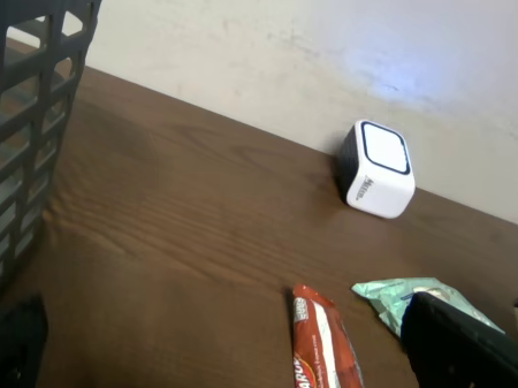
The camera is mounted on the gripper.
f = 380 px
Prompt: What about the pale green packet at (389,294), within 70cm of the jaw tips?
Options: Yes | No
Response: Yes

